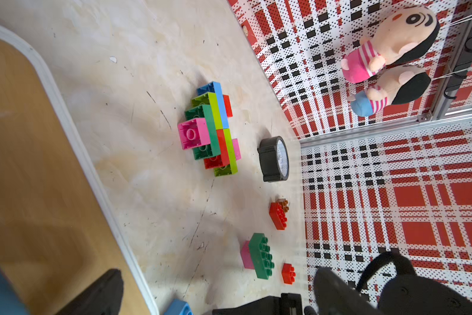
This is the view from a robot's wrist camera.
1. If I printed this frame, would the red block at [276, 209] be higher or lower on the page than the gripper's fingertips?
In the frame, the red block at [276, 209] appears higher than the gripper's fingertips.
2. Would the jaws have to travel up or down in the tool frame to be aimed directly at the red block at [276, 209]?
It's down in the gripper's frame.
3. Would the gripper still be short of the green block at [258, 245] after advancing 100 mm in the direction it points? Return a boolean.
True
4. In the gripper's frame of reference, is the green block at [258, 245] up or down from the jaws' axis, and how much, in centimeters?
The gripper should go 16.9 cm down.
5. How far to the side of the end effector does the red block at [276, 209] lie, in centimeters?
14.3 cm to the right, more or less.
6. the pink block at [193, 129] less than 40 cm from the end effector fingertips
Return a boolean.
True
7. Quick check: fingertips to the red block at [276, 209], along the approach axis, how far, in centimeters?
Something like 32.0 cm.
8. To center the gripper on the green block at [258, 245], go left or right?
Hmm, right.
